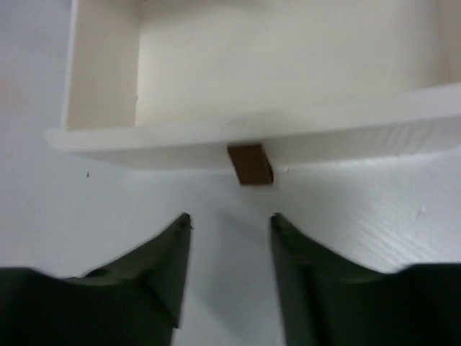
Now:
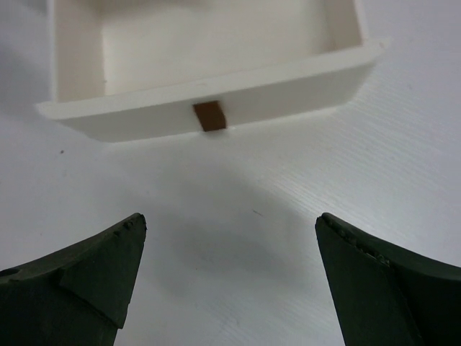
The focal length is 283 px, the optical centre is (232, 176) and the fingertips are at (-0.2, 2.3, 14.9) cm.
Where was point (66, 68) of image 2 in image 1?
[84, 86]
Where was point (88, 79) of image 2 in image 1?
[115, 98]
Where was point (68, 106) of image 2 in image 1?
[79, 136]
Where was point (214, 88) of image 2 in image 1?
[255, 130]
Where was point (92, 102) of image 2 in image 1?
[108, 133]
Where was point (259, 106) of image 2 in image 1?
[321, 150]
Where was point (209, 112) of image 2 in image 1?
[246, 161]
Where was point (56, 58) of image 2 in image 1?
[71, 75]
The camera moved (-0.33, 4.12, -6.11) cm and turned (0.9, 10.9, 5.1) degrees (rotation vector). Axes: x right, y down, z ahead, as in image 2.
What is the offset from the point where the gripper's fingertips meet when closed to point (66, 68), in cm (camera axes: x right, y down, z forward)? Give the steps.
Match in image 1: (84, 86)
Lens distortion: small
With the camera's turn undone = (84, 86) rotated by (-0.9, -10.9, -5.1) degrees = (-1, 97)
Parallax in x = -1 - 66 = -67 px
Pixels from centre = -1 - 232 = -233 px
Depth = (focal length · move right - pixels from centre · move ahead) / parallax = (283 · (-0.33) - (-233) · (-6.11)) / (-67) = (-93.39 - 1423.63) / (-67) = -1517.02 / (-67) = 22.6 cm
Right of the camera = (x - centre x) · depth / focal length = (66 - 232) · 22.6 / 283 = -13.3 cm
Down from the camera = (y - centre y) · depth / focal length = (68 - 176) · 22.6 / 283 = -8.6 cm
From the fingertips = (right, down, depth) - fingertips = (-13.3, -8.6, 22.6) - (-0.2, 2.3, 14.9) = (-13.1, -10.9, 7.7) cm
Between the fingers? no
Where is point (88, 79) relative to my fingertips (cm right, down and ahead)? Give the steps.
Match in image 1: (115, 98)
Lens distortion: small
With the camera's turn undone = (115, 98) rotated by (-0.9, -10.9, -5.1) degrees = (39, 109)
Parallax in x = 39 - 88 = -49 px
Pixels from centre = 39 - 232 = -193 px
Depth = (focal length · move right - pixels from centre · move ahead) / parallax = (283 · (-0.33) - (-193) · (-6.11)) / (-49) = (-93.39 - 1179.23) / (-49) = -1272.62 / (-49) = 26.0 cm
Right of the camera = (x - centre x) · depth / focal length = (88 - 232) · 26.0 / 283 = -13.2 cm
Down from the camera = (y - centre y) · depth / focal length = (79 - 176) · 26.0 / 283 = -8.9 cm
From the fingertips = (right, down, depth) - fingertips = (-13.2, -8.9, 26.0) - (-0.2, 2.3, 14.9) = (-13.0, -11.2, 11.1) cm
Between the fingers? no
